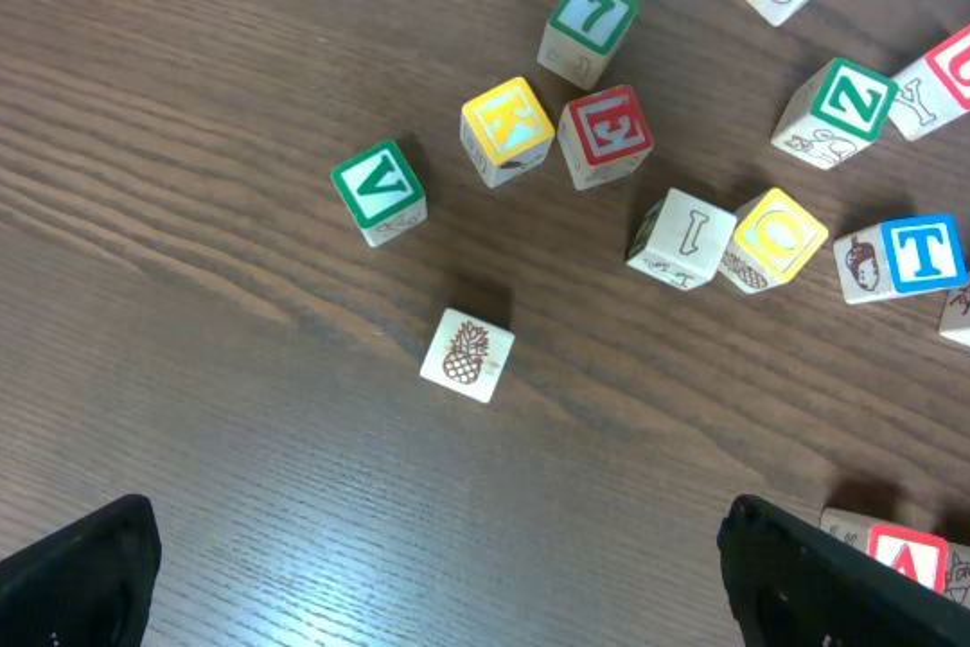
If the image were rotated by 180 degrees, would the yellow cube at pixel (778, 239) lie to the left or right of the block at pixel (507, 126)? left
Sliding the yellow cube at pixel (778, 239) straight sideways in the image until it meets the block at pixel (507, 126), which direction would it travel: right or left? left
